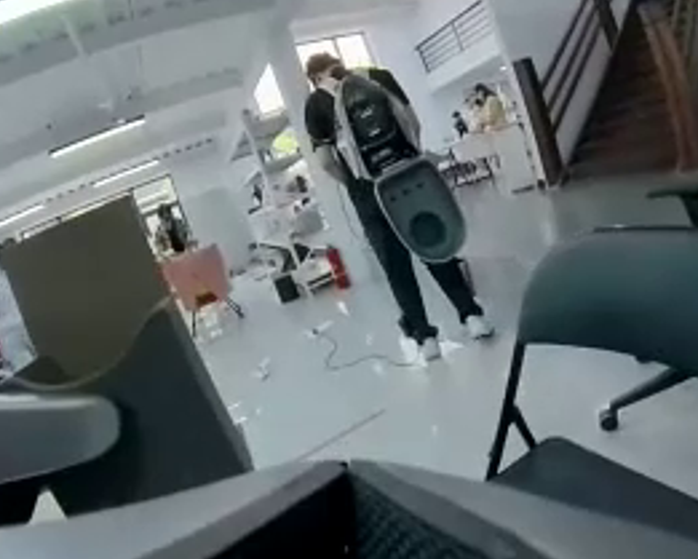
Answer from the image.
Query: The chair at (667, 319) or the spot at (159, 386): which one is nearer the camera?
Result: The spot at (159, 386).
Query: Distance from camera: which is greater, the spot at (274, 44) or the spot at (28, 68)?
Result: The spot at (274, 44).
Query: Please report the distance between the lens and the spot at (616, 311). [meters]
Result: 0.50 metres.
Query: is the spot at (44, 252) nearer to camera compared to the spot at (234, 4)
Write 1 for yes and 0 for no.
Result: 1
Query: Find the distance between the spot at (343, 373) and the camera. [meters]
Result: 2.15 metres.
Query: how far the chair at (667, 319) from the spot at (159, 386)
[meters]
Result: 0.55 metres.
